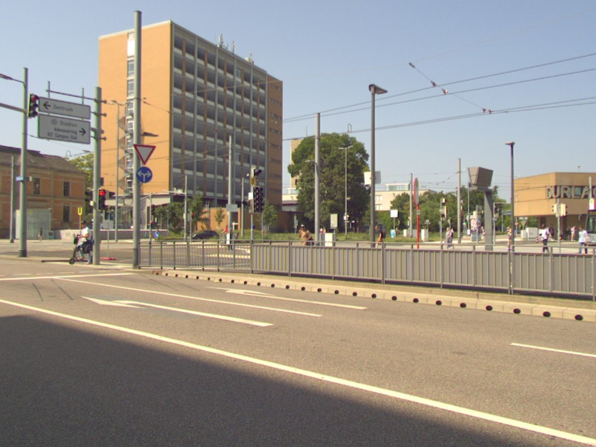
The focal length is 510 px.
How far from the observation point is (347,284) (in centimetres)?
1241

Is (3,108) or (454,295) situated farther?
(3,108)

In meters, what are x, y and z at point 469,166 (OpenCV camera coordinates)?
(6.50, -2.09, 19.54)

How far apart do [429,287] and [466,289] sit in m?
0.77

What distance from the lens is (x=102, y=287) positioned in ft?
40.5

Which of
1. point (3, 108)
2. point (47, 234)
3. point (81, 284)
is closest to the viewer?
point (81, 284)

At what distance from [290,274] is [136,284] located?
13.1ft

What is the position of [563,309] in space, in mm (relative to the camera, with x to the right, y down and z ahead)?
(4641, 1461, 9087)

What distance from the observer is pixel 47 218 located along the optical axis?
72679 mm

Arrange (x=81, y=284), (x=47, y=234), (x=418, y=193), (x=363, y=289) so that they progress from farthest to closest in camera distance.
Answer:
(x=47, y=234), (x=418, y=193), (x=81, y=284), (x=363, y=289)

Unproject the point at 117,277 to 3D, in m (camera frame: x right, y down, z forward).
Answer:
(-5.50, 1.59, 15.60)

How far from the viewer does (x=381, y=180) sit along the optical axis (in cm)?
1237

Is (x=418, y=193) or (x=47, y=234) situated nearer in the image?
(x=418, y=193)

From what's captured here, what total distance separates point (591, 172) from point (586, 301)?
187 feet

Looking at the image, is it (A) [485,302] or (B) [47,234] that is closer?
(A) [485,302]

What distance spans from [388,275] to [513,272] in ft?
9.00

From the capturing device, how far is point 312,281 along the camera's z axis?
13105 mm

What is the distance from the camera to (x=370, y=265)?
39.6 ft

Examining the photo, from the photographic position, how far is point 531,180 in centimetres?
6246

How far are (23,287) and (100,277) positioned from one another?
3.40 m

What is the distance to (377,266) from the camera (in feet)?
39.6

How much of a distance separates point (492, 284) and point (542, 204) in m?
55.5

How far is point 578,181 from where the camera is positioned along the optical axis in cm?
5817
